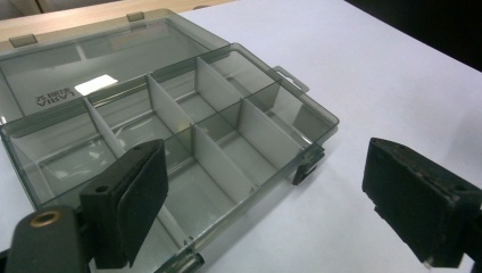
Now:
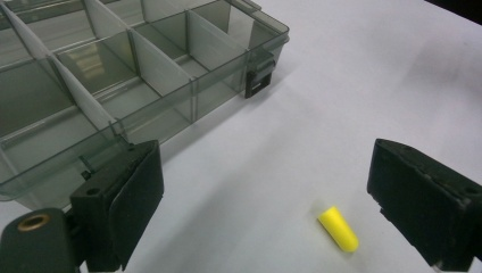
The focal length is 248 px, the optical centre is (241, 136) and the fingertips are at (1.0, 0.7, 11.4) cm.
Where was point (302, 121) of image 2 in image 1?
[347, 210]
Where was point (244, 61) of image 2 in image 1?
[299, 158]
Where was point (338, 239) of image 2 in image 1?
out of view
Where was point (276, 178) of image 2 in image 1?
out of view
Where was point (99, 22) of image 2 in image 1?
[161, 104]
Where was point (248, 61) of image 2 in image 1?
[302, 157]
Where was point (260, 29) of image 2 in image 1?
[309, 112]
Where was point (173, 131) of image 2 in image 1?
[228, 223]
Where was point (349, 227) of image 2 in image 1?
out of view
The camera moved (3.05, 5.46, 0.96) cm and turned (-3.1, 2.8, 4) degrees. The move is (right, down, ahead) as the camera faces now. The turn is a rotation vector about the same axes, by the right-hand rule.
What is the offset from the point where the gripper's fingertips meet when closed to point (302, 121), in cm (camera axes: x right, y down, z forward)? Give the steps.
Same point in image 1: (347, 210)
Lens distortion: small
Corrected for the turn = (347, 210) rotated by (3.1, -2.8, -4) degrees = (336, 187)
Parallax in y = 187 − 121 = 66 px
Pixels from centre = 187 − 136 = 51 px
Depth = (focal length × move down − pixels from centre × move ahead) / parallax = (248 × 5.46 − 51 × 0.96) / 66 = (1354.08 − 48.96) / 66 = 1305.12 / 66 = 19.8 cm
Right of the camera = (x − centre x) × depth / focal length = (302 − 241) × 19.8 / 248 = 4.9 cm
Down from the camera = (y − centre y) × depth / focal length = (121 − 136) × 19.8 / 248 = -1.2 cm
Offset = (right, down, depth) − fingertips = (4.9, -1.2, 19.8) − (1.0, 0.7, 11.4) = (3.9, -1.9, 8.4) cm
Between the fingers? no
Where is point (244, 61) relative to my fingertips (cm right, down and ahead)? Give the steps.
Same point in image 1: (299, 158)
Lens distortion: small
Corrected for the turn = (299, 158) rotated by (3.1, -2.8, -4) degrees = (287, 141)
Parallax in y = 141 − 61 = 80 px
Pixels from centre = 141 − 136 = 5 px
Depth = (focal length × move down − pixels from centre × move ahead) / parallax = (248 × 5.46 − 5 × 0.96) / 80 = (1354.08 − 4.8) / 80 = 1349.28 / 80 = 16.9 cm
Right of the camera = (x − centre x) × depth / focal length = (244 − 241) × 16.9 / 248 = 0.2 cm
Down from the camera = (y − centre y) × depth / focal length = (61 − 136) × 16.9 / 248 = -5.1 cm
Offset = (right, down, depth) − fingertips = (0.2, -5.1, 16.9) − (1.0, 0.7, 11.4) = (-0.8, -5.8, 5.5) cm
Between the fingers? no
